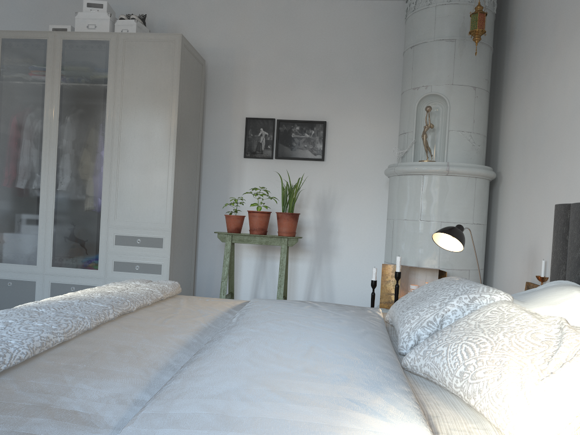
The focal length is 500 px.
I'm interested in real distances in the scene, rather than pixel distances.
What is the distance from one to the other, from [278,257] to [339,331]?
2.86 metres

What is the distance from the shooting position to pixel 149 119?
361cm

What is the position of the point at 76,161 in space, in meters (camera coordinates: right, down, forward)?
(-2.61, -0.80, 6.16)

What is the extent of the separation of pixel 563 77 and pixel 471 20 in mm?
875

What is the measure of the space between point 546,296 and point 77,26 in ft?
12.1

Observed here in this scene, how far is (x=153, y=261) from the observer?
11.9 ft

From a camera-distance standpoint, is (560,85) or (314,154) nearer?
(560,85)

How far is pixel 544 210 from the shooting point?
9.06 ft

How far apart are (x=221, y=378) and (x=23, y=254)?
600cm

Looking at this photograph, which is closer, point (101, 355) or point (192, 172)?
point (101, 355)

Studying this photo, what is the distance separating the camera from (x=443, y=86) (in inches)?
134

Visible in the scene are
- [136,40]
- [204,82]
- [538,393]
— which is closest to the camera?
[538,393]

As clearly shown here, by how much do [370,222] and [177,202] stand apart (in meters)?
1.58

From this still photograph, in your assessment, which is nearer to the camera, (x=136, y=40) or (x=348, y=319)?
(x=348, y=319)

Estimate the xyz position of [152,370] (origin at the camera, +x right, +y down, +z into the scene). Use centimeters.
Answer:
(-32, 34, 117)

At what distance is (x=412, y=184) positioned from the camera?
3.44m

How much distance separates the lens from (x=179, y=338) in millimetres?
1455

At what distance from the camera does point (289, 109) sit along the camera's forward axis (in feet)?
13.9

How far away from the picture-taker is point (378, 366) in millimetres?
1168

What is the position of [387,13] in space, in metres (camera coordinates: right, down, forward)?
(0.80, -1.76, 4.14)

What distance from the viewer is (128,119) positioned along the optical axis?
3.62 m

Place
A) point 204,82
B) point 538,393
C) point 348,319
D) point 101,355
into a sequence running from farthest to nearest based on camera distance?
point 204,82, point 348,319, point 101,355, point 538,393

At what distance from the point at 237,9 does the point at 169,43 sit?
969 mm
